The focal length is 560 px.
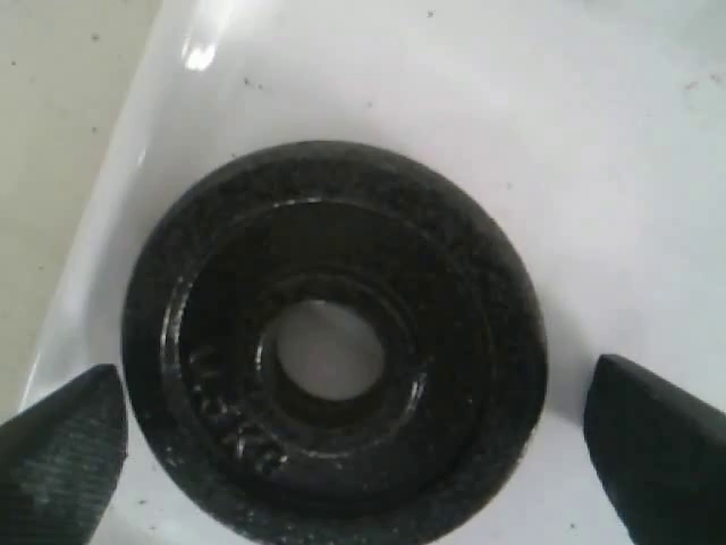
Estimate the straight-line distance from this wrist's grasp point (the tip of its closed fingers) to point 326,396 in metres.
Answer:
0.007

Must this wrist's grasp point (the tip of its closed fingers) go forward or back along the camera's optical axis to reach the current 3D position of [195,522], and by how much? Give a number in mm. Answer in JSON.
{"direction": "forward", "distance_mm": 20}

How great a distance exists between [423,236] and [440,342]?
2.1cm

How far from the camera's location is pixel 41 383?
0.449 feet

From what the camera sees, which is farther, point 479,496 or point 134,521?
point 134,521

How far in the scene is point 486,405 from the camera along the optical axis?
10.8 cm

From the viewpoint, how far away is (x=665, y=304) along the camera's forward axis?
0.118m

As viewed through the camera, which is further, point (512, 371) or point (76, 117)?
point (76, 117)

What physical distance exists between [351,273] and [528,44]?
0.057 meters

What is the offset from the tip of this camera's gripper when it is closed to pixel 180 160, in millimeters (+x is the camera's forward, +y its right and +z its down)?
(2, -39, -51)

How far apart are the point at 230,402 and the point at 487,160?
2.80 inches

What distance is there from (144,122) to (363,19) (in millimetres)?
52

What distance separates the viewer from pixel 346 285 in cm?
11.0

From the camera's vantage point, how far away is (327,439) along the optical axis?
11.1 cm

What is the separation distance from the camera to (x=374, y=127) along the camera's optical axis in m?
0.118

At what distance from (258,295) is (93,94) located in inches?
2.38

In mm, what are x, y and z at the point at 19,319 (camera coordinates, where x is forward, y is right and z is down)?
(138, -83, 17)

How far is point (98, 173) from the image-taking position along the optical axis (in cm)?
12.8

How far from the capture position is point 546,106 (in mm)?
113

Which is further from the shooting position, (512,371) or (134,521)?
(134,521)

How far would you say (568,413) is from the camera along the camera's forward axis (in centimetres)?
12.4

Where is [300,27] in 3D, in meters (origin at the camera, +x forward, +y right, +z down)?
(0.116, -0.013, -0.046)

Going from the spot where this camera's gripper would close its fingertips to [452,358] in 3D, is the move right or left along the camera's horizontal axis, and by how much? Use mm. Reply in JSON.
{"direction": "right", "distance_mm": 18}

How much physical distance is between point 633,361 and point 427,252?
54 millimetres

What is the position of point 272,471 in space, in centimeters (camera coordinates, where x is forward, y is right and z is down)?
(10.9, -1.7, 4.3)
